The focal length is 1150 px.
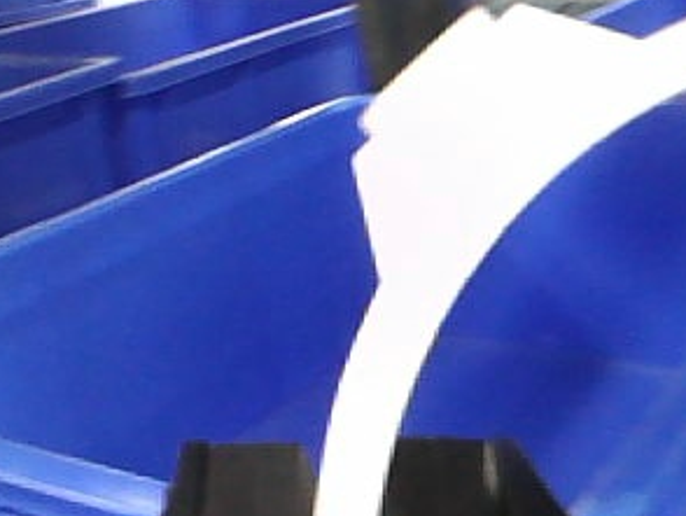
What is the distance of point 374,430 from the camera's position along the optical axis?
0.316 feet

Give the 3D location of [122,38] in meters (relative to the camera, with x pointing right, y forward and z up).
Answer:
(-0.238, 1.238, 0.238)

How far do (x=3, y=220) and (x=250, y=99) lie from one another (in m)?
0.26

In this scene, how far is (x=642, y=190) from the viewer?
62.2 centimetres

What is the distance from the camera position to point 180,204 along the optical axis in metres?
0.58

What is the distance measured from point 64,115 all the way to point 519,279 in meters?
0.34

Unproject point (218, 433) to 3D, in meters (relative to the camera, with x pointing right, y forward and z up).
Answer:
(-0.068, 0.635, -0.095)

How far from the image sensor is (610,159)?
629mm

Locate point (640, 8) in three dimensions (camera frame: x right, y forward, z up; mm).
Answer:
(244, 948, 207)

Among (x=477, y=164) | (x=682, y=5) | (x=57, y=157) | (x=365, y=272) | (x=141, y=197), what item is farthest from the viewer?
(x=682, y=5)

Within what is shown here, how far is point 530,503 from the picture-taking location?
10.0 centimetres

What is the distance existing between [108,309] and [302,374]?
167 mm

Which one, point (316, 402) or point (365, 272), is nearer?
point (316, 402)

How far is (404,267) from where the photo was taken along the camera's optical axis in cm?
9.5

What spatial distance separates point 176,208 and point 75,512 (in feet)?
0.95

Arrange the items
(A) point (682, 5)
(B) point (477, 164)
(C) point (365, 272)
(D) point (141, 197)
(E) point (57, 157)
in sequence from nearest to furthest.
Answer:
(B) point (477, 164) → (D) point (141, 197) → (C) point (365, 272) → (E) point (57, 157) → (A) point (682, 5)

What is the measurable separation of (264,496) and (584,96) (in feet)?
0.14

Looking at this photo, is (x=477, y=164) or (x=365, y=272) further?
(x=365, y=272)

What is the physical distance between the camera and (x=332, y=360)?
0.71 m

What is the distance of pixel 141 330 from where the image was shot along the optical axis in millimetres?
573

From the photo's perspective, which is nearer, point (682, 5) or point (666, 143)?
point (666, 143)

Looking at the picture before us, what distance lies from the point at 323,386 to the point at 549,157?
1.992ft

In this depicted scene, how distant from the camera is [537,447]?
2.010 ft
